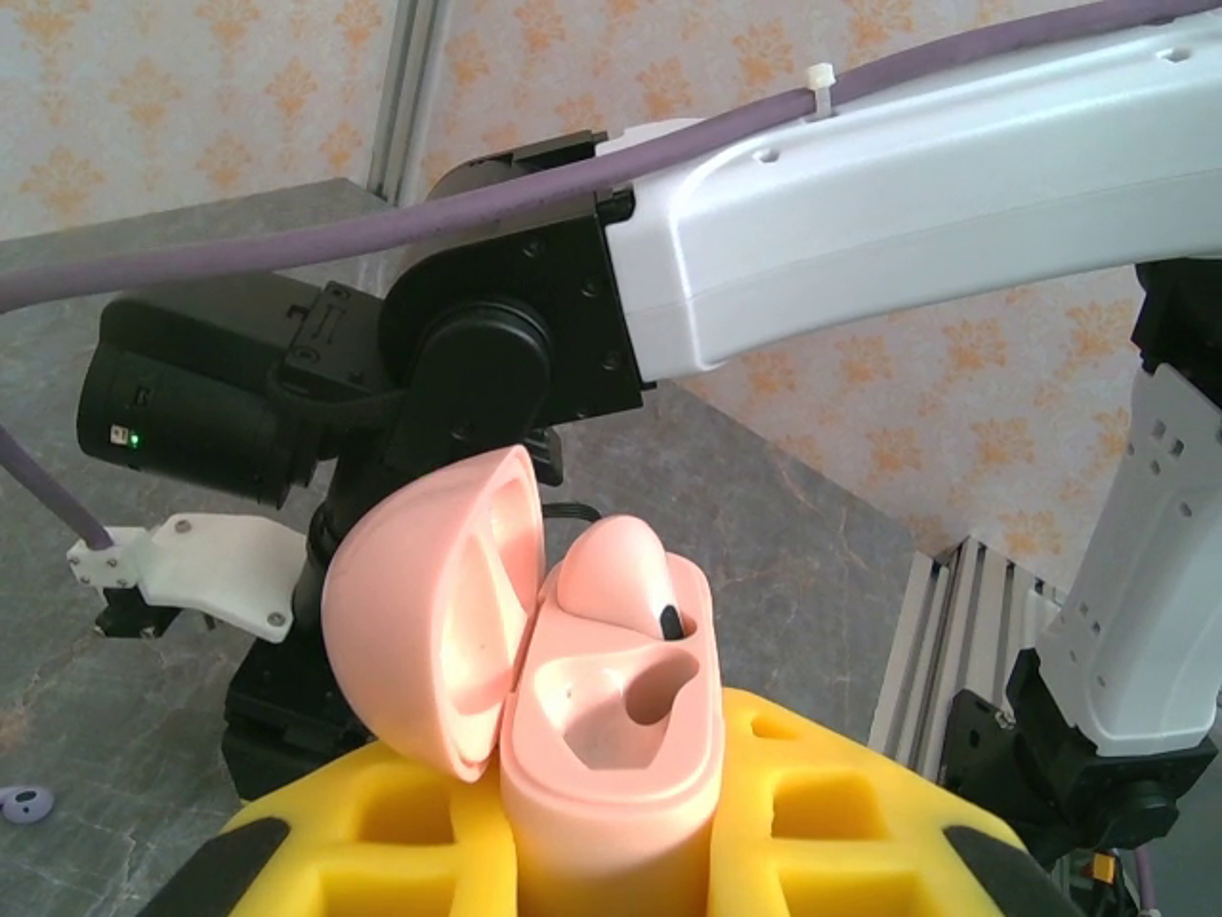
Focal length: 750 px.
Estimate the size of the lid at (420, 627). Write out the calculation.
Actual size ~ 2.9 cm
Endpoints: (386, 741), (472, 460)
Size in pixels = sqrt((472 - 386)**2 + (741 - 460)**2) = 294 px
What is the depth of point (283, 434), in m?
0.221
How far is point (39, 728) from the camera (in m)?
0.324
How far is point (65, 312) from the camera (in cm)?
51.6
